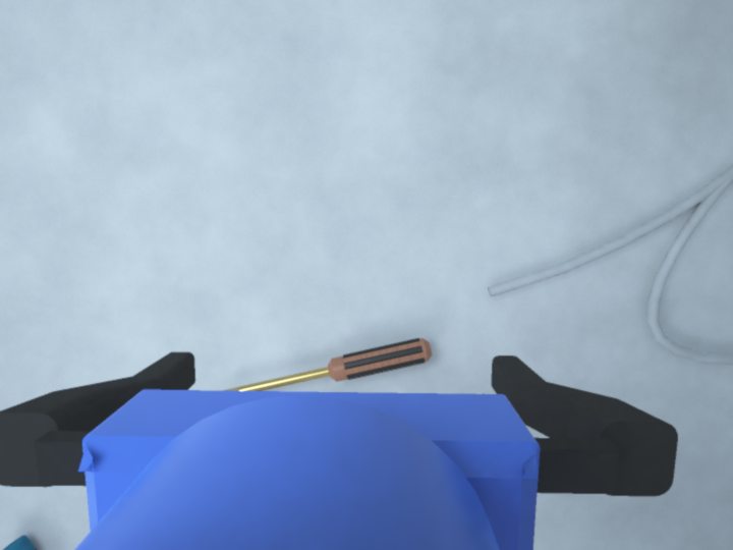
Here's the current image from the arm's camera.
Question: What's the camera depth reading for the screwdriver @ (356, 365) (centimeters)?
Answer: Approx. 27.2 cm.

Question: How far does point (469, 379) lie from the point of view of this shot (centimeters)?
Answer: Approx. 28.7 cm.

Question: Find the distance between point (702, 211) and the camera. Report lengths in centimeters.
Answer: Approx. 27.1 cm.

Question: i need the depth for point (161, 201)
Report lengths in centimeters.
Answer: Approx. 27.8 cm.

